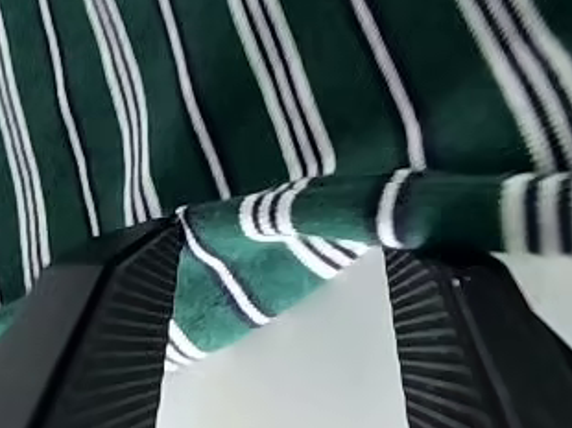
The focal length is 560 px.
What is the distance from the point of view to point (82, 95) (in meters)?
0.166

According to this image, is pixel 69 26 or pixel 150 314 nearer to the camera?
pixel 150 314

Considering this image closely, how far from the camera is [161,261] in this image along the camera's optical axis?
3.40 inches

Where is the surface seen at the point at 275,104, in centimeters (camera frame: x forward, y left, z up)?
(12.7, 0.2, 2.5)

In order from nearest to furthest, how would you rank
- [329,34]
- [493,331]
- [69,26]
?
[493,331]
[329,34]
[69,26]

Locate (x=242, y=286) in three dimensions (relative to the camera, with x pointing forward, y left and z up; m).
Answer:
(0.119, 0.009, -0.016)

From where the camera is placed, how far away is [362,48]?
11.6 centimetres

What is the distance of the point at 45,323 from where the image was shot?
6.4 cm

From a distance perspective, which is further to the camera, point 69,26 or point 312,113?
point 69,26

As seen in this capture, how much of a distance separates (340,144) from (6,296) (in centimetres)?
12.4

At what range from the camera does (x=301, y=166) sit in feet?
0.399

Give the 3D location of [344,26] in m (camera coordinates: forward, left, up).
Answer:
(0.119, -0.012, 0.040)

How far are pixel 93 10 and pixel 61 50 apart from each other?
0.017 metres

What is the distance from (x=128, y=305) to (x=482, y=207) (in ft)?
0.178

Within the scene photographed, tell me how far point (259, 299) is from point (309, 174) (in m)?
0.029

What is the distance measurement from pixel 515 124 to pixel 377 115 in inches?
1.09

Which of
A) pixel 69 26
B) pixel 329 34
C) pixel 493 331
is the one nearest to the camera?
pixel 493 331

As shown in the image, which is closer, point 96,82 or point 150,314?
point 150,314

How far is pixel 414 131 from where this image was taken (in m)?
0.108

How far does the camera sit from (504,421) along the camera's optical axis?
55 millimetres

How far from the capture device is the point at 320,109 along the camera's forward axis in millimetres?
121

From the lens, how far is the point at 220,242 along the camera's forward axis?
0.379ft

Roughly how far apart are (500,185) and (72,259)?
2.53 inches
